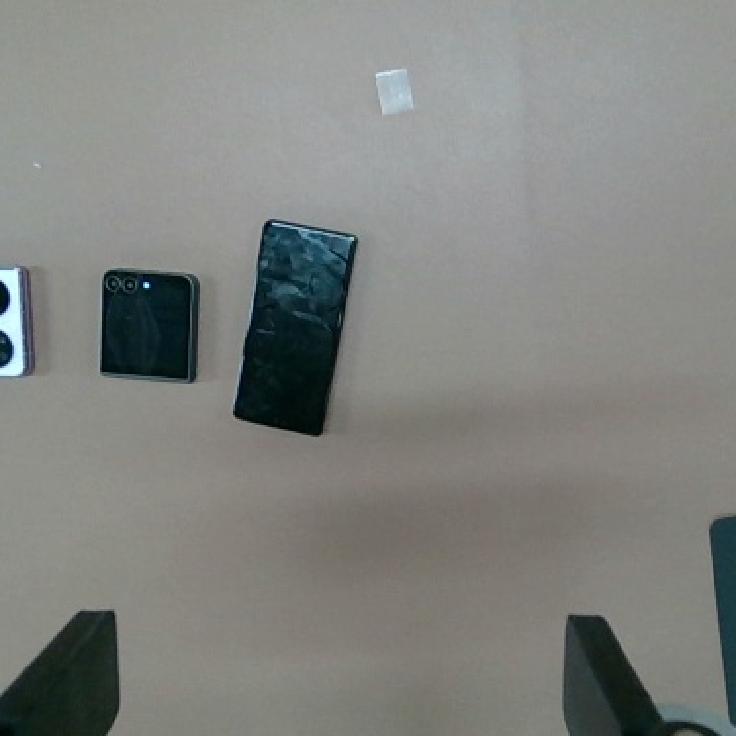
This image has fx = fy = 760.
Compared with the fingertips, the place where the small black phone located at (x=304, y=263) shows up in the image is higher.
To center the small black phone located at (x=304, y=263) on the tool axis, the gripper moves 5.6 centimeters to the left and 8.8 centimeters up.
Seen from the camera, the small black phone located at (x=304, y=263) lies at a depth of 57.1 centimeters.
